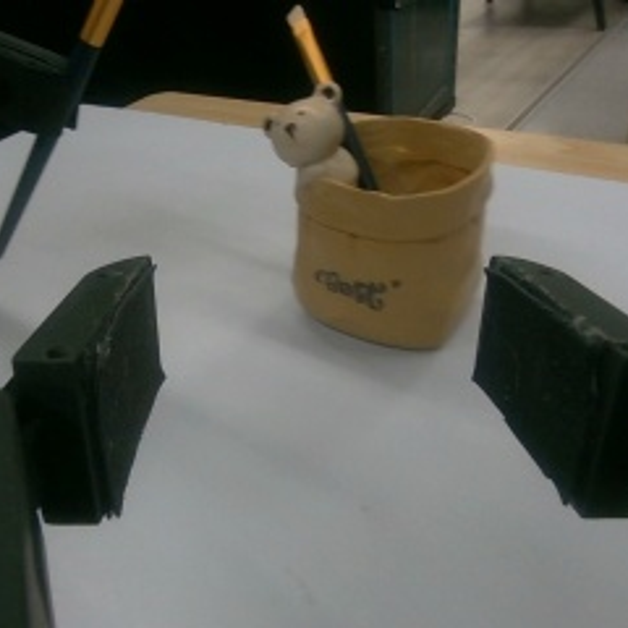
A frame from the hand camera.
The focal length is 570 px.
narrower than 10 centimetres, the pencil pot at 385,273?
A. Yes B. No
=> A. Yes
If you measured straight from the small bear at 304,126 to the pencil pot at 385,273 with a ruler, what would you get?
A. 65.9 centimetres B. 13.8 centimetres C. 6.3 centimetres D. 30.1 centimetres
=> C. 6.3 centimetres
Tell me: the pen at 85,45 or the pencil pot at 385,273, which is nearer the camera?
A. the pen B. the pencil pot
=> A. the pen
